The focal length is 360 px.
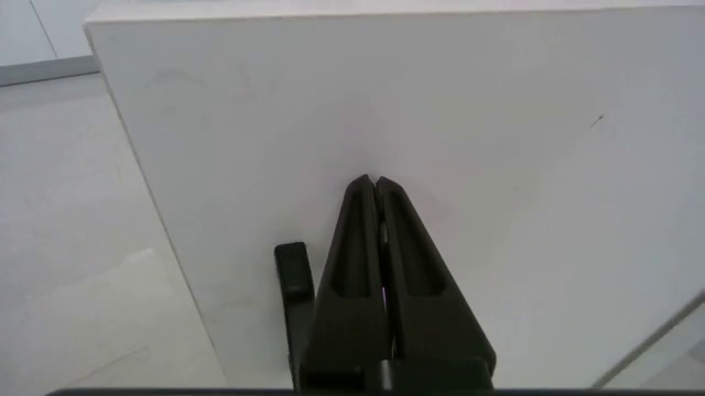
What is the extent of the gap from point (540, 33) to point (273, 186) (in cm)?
9.0

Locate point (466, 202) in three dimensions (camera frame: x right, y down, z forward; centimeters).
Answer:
(4.3, 0.1, 13.1)

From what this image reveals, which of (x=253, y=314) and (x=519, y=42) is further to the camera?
(x=253, y=314)

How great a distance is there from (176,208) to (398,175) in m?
0.070

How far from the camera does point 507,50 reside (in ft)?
0.333

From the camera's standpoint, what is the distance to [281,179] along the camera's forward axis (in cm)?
10.7

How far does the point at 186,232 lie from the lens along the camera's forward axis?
0.371 ft

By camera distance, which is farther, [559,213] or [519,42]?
[559,213]

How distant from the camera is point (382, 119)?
0.104 meters

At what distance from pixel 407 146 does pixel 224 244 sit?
0.068 meters

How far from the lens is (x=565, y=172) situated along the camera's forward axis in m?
0.134

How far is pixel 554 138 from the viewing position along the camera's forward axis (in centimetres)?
12.4

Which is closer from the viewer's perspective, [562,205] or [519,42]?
[519,42]

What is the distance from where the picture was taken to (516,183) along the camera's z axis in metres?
0.130

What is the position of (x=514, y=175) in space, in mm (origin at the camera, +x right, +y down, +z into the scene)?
(59, -8, 127)

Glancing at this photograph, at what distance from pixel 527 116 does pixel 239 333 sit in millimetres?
138

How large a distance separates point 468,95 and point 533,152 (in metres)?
0.036

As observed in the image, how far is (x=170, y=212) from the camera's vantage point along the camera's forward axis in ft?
0.358

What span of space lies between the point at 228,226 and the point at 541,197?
0.117 m

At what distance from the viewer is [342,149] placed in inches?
4.17

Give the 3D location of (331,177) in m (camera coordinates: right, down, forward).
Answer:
(-0.006, -0.007, 0.110)
